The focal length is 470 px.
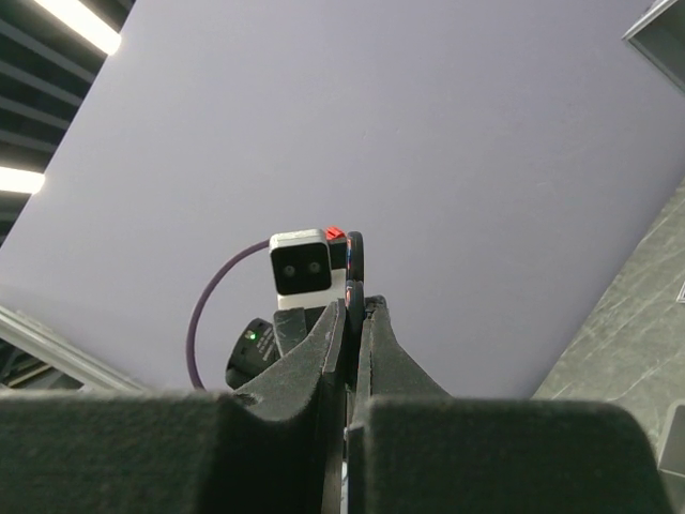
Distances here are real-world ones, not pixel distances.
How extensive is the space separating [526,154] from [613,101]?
0.16 m

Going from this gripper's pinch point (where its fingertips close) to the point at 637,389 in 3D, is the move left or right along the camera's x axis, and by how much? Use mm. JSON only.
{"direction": "right", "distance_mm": 351}

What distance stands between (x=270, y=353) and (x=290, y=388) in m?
0.32

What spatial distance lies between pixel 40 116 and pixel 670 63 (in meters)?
3.31

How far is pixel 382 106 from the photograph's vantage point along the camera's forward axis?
72.6 cm

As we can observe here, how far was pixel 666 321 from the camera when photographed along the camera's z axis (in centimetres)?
54.8

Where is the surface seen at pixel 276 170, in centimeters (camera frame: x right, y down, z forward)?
(-10.4, -13.8, 75.2)

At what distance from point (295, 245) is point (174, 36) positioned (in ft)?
1.87

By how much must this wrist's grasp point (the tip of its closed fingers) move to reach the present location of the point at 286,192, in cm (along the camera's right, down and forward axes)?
(-9.4, -12.2, 60.6)

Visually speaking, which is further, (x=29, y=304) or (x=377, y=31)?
(x=29, y=304)

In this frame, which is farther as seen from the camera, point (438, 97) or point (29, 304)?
point (29, 304)

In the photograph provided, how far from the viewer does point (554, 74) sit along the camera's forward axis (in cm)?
70.1

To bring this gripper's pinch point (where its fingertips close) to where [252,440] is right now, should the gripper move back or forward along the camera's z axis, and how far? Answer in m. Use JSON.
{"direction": "back", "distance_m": 0.109}

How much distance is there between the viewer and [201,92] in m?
0.74

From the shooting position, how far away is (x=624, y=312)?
0.63 m

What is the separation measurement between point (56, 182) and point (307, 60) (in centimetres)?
45.2

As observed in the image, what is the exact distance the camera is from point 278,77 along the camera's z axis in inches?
28.85

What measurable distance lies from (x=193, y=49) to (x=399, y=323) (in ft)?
1.79

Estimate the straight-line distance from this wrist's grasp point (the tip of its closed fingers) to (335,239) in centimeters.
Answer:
19.7

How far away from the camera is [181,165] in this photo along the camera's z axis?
762mm

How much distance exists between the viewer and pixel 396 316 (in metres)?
0.77

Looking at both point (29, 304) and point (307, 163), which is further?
point (29, 304)

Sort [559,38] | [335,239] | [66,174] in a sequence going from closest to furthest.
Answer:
[335,239]
[559,38]
[66,174]

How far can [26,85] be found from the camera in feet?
9.05

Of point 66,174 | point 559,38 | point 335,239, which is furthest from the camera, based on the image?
point 66,174

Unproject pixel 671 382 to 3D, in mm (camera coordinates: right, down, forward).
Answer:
(370, 141, 491)

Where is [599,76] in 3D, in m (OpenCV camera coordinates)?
(0.405, -0.284, 0.696)
